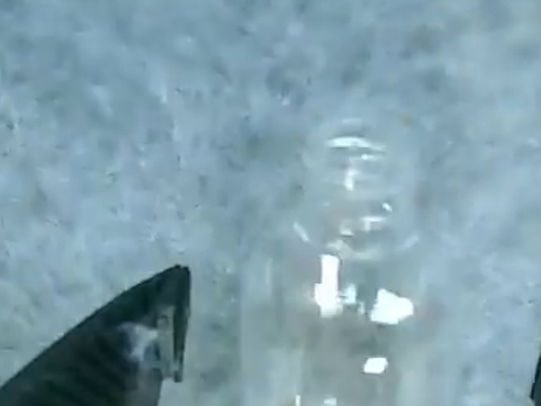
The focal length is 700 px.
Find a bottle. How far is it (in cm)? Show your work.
Position in the image: (346, 380)
Opposite edges: (242, 325), (439, 325)
Apparent span = 439 - 242 = 197 px
Actual span ≈ 4.4 cm
Distance from the camera = focal length × actual span / apparent span = 700 × 4.4 / 197 = 15.6 cm
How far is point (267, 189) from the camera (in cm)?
14.5
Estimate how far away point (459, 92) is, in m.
0.135
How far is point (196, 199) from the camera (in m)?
0.147
